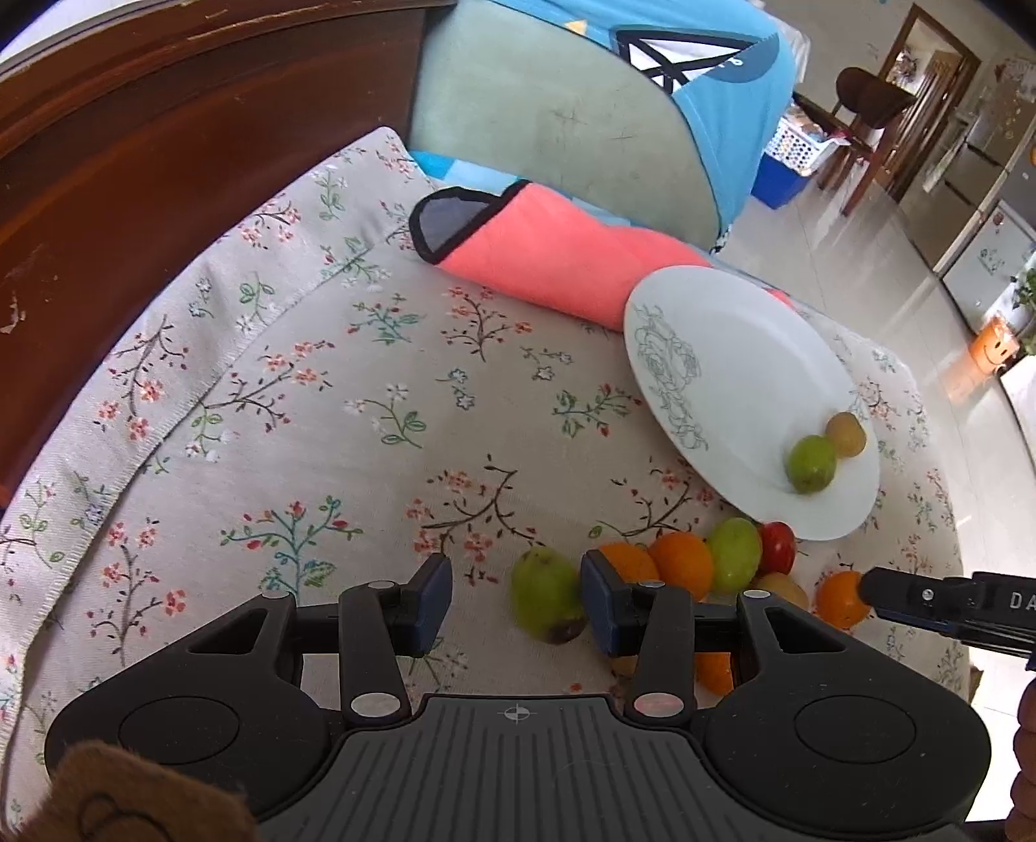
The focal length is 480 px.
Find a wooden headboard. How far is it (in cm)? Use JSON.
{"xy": [253, 83], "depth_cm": 17.2}
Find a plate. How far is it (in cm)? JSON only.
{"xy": [735, 375], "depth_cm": 27.8}
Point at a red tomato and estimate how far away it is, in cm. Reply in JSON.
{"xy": [778, 539], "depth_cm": 19.7}
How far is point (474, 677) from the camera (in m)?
0.162
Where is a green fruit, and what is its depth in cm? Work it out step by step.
Position in the image: (544, 580)
Endpoints: (537, 546), (554, 644)
Apparent size = sqrt((554 - 537)**2 + (644 - 546)**2) = 99 px
Real size ~ 3.6 cm
Distance = focal length * real size / apparent size = 480 * 3.6 / 99 = 17.5 cm
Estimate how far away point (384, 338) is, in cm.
23.8
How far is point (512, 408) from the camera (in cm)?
23.2
